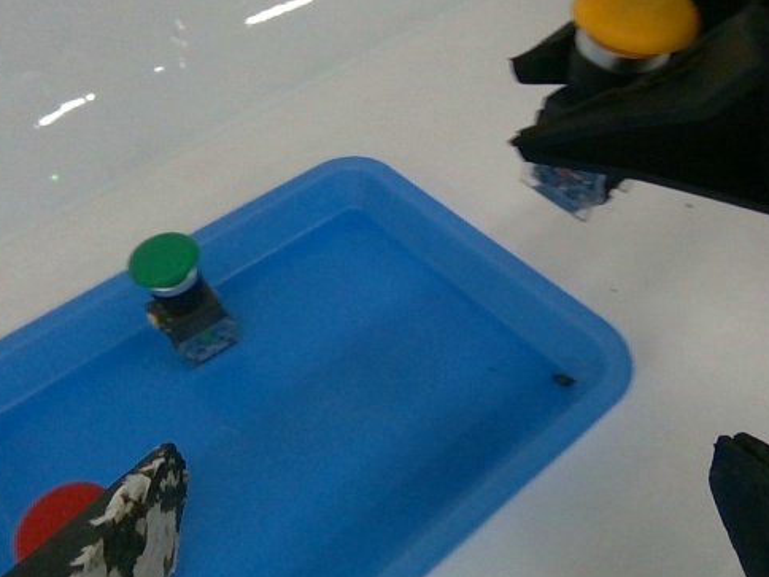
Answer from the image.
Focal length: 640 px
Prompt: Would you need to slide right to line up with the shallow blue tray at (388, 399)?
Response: No.

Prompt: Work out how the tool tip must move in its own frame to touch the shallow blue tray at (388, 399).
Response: Left: 14 mm / down: 153 mm / forward: 209 mm.

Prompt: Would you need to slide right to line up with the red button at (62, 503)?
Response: No.

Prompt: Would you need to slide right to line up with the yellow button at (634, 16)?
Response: Yes.

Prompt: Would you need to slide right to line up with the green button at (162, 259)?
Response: No.

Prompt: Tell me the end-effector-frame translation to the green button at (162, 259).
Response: Left: 132 mm / down: 75 mm / forward: 228 mm.

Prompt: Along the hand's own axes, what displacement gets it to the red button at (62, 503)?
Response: Left: 142 mm / down: 123 mm / forward: 104 mm.

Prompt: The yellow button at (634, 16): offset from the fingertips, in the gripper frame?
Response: Right: 61 mm / up: 51 mm / forward: 130 mm.

